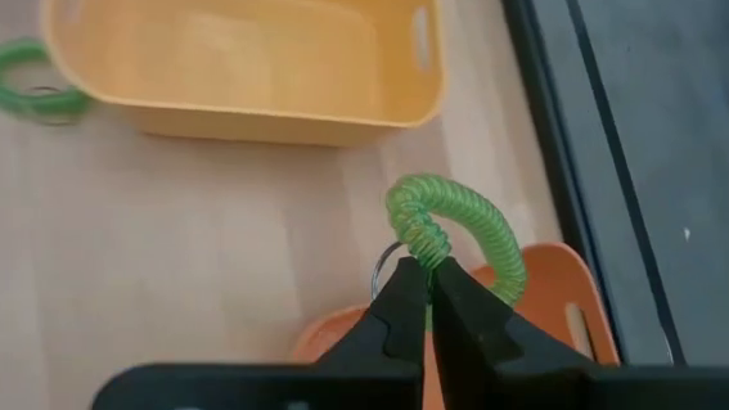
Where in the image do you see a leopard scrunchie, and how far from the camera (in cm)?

not in frame

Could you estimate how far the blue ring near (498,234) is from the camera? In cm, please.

no blue ring in view

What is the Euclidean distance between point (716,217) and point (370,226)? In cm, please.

214.7

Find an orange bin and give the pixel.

(574,305)

